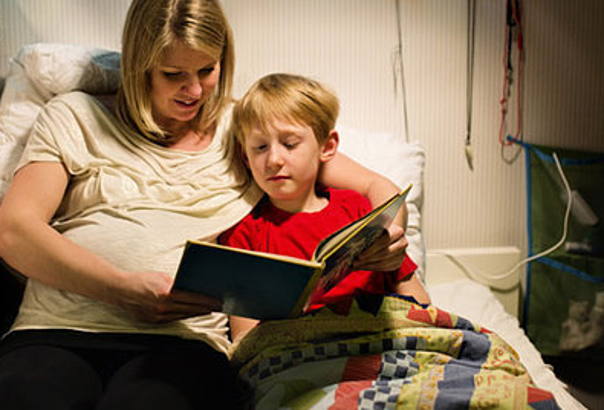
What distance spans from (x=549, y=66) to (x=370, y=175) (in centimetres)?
89

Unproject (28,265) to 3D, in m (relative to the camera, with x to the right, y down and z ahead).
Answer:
(-0.53, 0.12, 1.45)

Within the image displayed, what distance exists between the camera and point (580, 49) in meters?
2.34

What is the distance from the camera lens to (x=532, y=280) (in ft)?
7.89

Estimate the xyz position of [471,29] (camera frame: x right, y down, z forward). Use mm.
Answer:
(502, -521, 2282)

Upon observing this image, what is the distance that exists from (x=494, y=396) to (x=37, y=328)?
85 cm

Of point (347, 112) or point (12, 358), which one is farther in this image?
point (347, 112)

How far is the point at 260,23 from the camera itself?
2.17 meters

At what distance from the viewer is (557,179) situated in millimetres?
2365

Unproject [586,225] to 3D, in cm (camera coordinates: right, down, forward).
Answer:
(85, 6, 237)

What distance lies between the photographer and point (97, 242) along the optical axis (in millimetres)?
1507

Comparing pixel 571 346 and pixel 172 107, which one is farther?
pixel 571 346

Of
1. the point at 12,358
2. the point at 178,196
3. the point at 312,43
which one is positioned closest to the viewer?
the point at 12,358

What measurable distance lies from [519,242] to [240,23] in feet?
3.58

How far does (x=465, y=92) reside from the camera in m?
2.32

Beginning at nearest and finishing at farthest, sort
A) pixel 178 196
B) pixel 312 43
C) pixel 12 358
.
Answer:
1. pixel 12 358
2. pixel 178 196
3. pixel 312 43

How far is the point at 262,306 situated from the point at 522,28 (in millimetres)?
1427

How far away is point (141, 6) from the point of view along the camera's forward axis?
1626 mm

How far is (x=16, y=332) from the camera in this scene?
1473mm

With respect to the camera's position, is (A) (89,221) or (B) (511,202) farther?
(B) (511,202)

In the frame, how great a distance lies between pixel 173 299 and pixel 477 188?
133 centimetres

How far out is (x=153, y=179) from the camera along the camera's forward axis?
165cm

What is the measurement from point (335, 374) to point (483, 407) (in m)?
0.26
